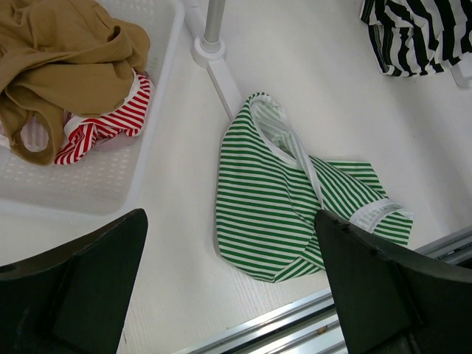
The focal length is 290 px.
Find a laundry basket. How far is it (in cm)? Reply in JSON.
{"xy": [97, 187], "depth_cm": 43.2}
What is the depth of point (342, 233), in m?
0.115
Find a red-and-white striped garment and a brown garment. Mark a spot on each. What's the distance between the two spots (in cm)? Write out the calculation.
Red-and-white striped garment: pixel (127, 119), depth ≈ 38.4 cm
Brown garment: pixel (69, 55), depth ≈ 33.6 cm
Difference in the image plane ≈ 8.3 cm
Depth difference = 38.4 - 33.6 = 4.8 cm
Distance = sqrt(difference in the image plane^2 + depth difference^2) = sqrt(8.3^2 + 4.8^2) = 9.6 cm
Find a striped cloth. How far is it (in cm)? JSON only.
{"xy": [271, 195], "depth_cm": 42.4}
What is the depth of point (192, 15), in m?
0.518
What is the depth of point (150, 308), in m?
0.404
